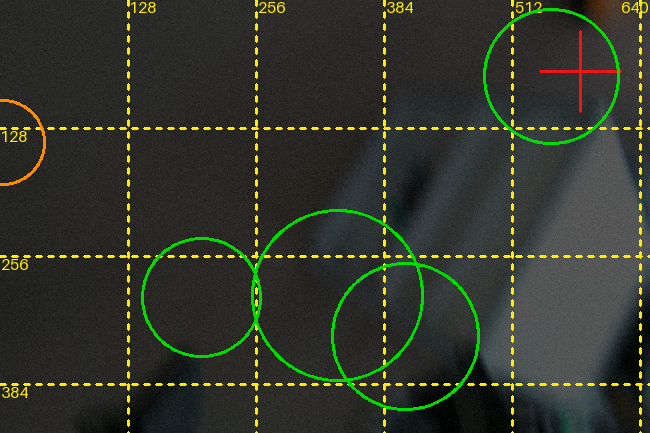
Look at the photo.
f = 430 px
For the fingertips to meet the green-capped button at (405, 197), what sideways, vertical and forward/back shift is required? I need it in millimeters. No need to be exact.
Reaching the green-capped button at (405, 197) means the fingers travel 70 mm to the right, 30 mm up and 378 mm forward.

